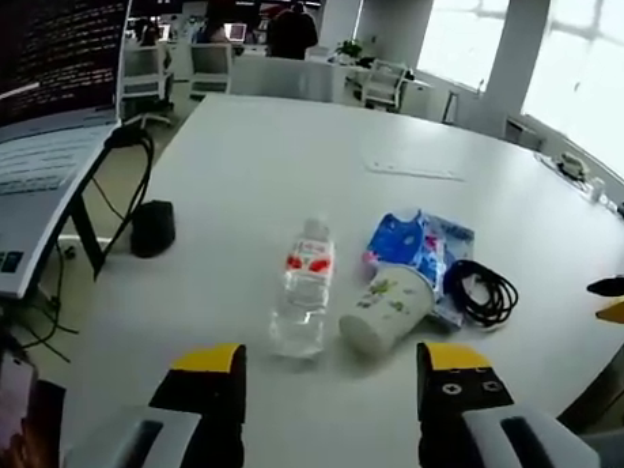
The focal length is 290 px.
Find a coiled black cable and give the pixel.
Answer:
(481, 291)

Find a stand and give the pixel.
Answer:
[83, 231]

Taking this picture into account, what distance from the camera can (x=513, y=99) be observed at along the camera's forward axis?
2.274 metres

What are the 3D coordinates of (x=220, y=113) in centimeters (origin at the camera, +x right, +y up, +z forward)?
(-28.3, 36.2, 79.1)

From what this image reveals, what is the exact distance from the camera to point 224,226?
0.382 metres

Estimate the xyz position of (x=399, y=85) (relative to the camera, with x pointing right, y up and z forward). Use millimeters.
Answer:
(1043, 1816, 3055)

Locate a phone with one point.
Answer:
(11, 407)

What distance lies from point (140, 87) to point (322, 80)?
7.189ft

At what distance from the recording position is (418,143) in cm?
83.5

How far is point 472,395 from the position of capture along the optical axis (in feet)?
0.211

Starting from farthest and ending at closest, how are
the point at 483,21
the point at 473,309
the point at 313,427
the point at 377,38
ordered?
the point at 377,38 → the point at 483,21 → the point at 473,309 → the point at 313,427

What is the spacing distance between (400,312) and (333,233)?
7.35 inches

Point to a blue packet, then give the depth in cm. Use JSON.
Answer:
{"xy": [416, 242], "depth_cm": 35.3}

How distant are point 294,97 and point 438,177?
725mm

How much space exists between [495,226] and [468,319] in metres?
0.290

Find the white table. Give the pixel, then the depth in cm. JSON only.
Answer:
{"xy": [297, 169], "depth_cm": 55.0}

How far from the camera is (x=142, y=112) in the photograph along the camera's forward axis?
2480 millimetres

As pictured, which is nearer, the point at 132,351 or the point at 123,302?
the point at 132,351

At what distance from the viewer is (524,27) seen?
1.843 metres

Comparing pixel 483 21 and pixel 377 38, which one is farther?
pixel 377 38

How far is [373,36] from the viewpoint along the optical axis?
195.88 inches

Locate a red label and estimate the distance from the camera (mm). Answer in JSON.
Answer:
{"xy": [307, 259], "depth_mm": 279}

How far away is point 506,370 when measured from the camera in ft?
0.812
